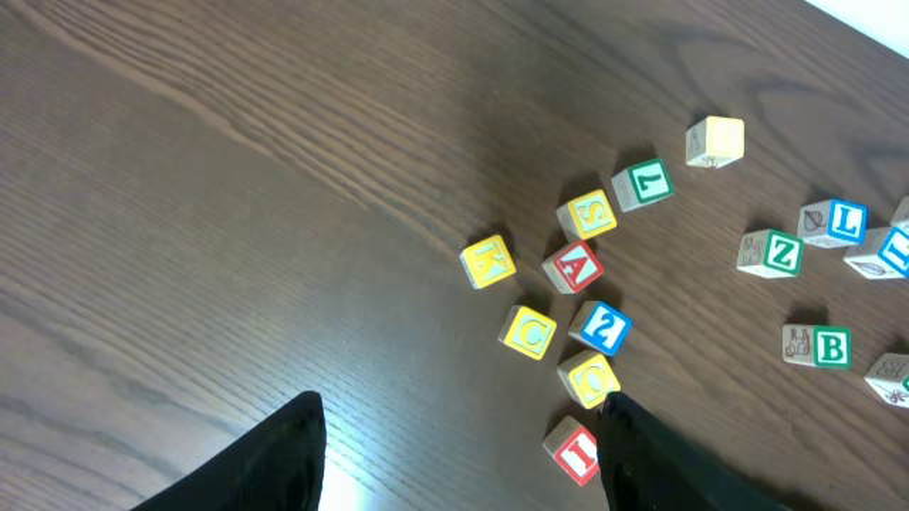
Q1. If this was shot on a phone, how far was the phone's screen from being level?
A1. 7°

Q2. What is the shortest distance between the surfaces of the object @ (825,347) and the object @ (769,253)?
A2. 0.039 m

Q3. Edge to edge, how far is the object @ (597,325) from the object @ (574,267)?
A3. 0.013 m

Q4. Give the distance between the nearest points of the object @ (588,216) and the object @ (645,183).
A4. 0.020 m

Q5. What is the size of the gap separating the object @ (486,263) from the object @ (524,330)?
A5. 0.023 m

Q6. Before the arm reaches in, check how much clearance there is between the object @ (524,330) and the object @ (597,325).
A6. 0.018 m

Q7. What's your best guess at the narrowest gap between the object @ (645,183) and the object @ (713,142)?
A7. 0.036 m

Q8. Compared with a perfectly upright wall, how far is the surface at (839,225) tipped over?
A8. 87°

